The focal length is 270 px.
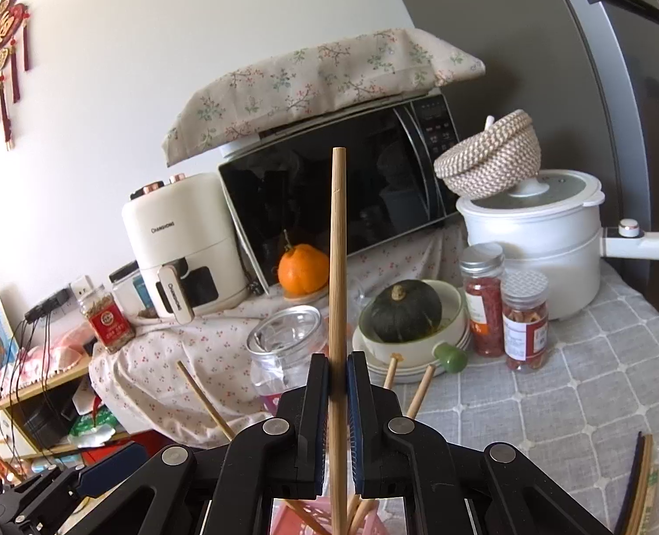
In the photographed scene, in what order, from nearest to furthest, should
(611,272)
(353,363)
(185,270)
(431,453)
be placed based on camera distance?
(431,453) < (353,363) < (611,272) < (185,270)

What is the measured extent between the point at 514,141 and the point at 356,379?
0.406 metres

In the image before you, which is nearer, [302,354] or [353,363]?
[353,363]

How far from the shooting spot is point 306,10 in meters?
0.732

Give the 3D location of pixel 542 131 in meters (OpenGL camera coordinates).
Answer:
(0.445, 0.290, -0.529)

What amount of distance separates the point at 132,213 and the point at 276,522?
0.621 metres

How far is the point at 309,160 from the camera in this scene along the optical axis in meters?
0.549

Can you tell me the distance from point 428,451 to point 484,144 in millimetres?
409

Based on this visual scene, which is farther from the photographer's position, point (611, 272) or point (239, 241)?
point (239, 241)

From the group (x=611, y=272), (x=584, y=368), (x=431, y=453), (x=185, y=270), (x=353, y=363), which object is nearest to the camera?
(x=431, y=453)

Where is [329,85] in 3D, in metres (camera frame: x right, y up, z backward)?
(-0.001, 0.317, -0.500)

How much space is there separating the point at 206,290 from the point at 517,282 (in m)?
0.561

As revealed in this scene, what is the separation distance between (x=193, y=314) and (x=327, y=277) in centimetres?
29.3

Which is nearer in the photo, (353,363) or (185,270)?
(353,363)

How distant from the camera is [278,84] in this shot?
486 mm

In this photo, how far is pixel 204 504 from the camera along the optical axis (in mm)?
61

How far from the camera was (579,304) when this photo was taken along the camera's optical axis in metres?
0.370

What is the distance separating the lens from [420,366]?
0.386m

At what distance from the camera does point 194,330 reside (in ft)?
2.033

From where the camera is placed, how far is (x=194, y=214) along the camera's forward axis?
0.607 meters

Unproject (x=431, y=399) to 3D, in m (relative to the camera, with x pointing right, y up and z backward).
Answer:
(0.129, -0.167, -0.372)

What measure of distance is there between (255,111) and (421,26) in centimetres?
64.7

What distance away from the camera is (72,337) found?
0.691m
